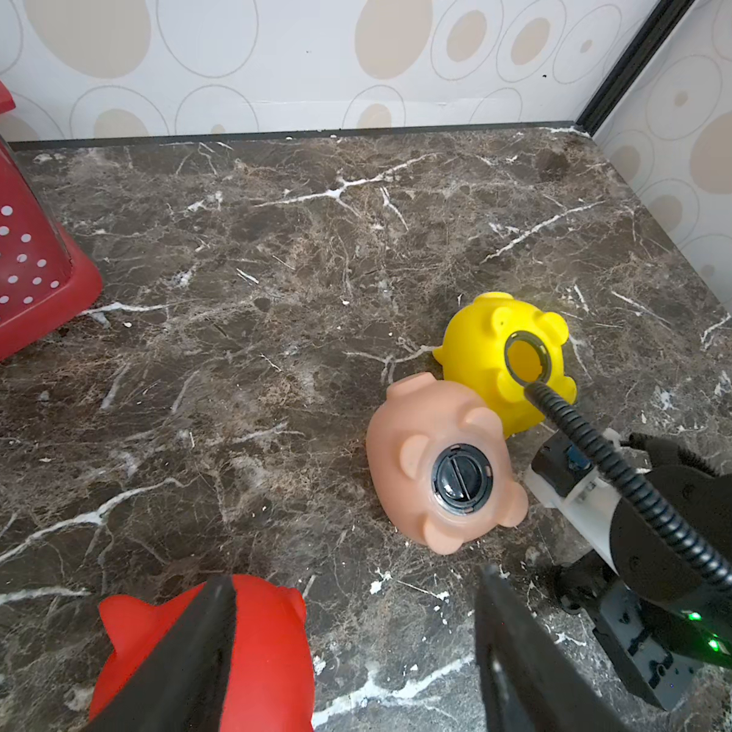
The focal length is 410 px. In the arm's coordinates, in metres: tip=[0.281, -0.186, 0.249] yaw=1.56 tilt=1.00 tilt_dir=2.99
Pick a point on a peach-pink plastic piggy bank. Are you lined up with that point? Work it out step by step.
Peach-pink plastic piggy bank: at (451, 491)
Where the gripper would land if it went straight down: (290, 608)
Error right in the picture ~ 0.101 m
Error up in the picture ~ 0.064 m
Picture right, in the arm's axes = (cos(yaw), sin(yaw)) = (cos(1.56), sin(1.56)) = (0.011, 1.000)
Picture up, in the arm's axes = (-sin(yaw), cos(yaw)) = (-1.000, 0.011)
Move = error right * picture right + error up * picture up = 0.101 * (0.011, 1.000) + 0.064 * (-1.000, 0.011) = (-0.063, 0.102) m
Target = tip + move = (0.281, -0.186) + (-0.063, 0.102) = (0.218, -0.084) m
Length of the move = sqrt((-0.063)**2 + 0.102**2) = 0.120 m
Lined up (within 0.02 m)? 0.120 >= 0.02, so no
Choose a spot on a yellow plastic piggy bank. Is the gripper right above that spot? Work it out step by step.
Yellow plastic piggy bank: at (499, 352)
Where the gripper would land if it went straight down: (290, 608)
Error right in the picture ~ 0.151 m
Error up in the picture ~ 0.168 m
Picture right, in the arm's axes = (cos(yaw), sin(yaw)) = (cos(1.56), sin(1.56)) = (0.011, 1.000)
Picture up, in the arm's axes = (-sin(yaw), cos(yaw)) = (-1.000, 0.011)
Move = error right * picture right + error up * picture up = 0.151 * (0.011, 1.000) + 0.168 * (-1.000, 0.011) = (-0.166, 0.153) m
Target = tip + move = (0.281, -0.186) + (-0.166, 0.153) = (0.115, -0.033) m
Length of the move = sqrt((-0.166)**2 + 0.153**2) = 0.226 m
Lined up (within 0.02 m)? 0.226 >= 0.02, so no
